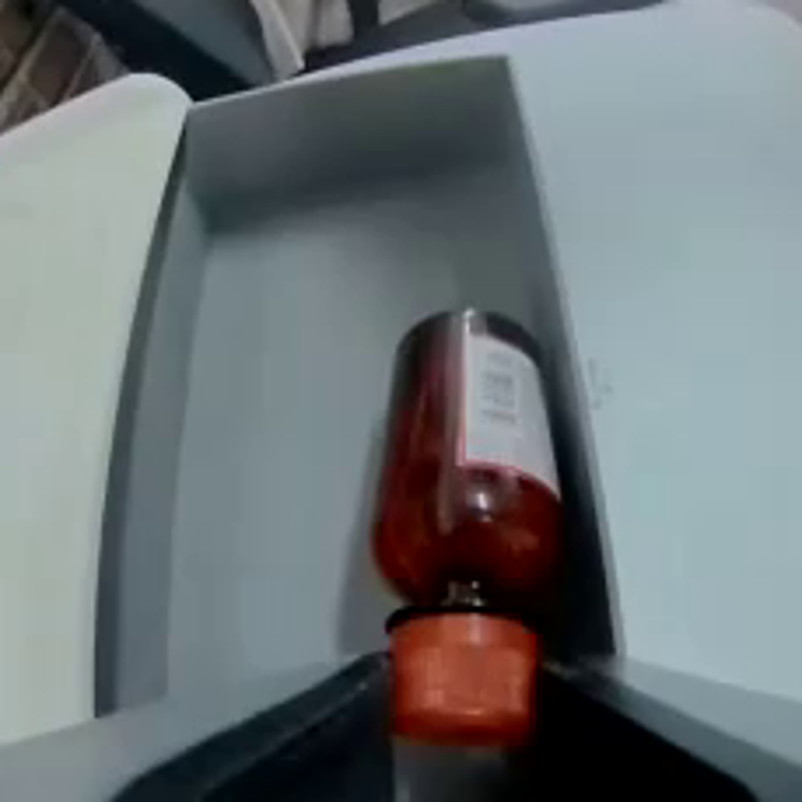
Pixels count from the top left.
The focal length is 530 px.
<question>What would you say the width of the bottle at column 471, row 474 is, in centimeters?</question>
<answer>approx. 4 cm</answer>
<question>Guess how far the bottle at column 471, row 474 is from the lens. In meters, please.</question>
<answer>approx. 0.12 m</answer>
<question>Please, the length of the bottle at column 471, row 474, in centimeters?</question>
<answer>approx. 10 cm</answer>
